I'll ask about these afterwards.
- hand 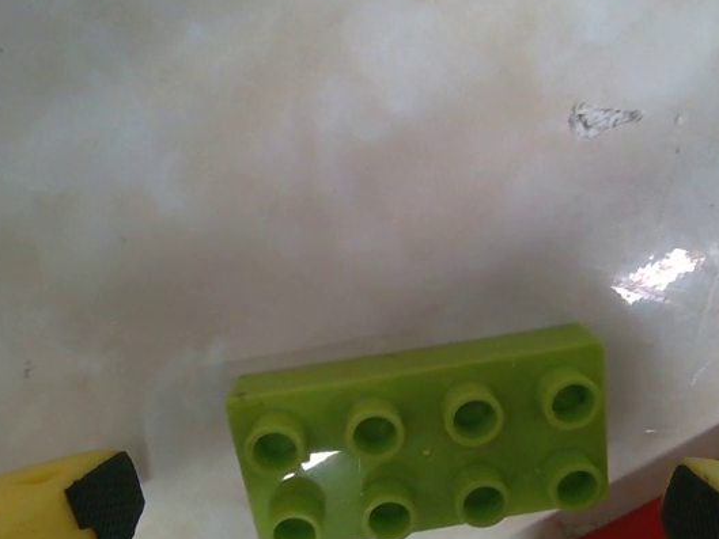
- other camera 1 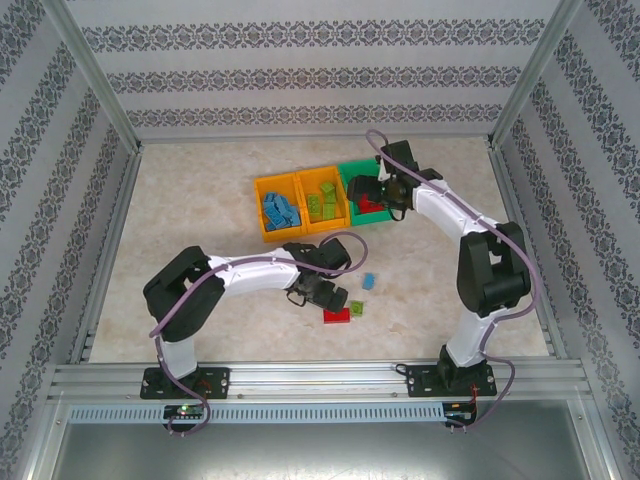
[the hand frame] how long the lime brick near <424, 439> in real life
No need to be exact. ~63 millimetres
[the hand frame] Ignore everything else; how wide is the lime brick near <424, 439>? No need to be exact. ~32 millimetres
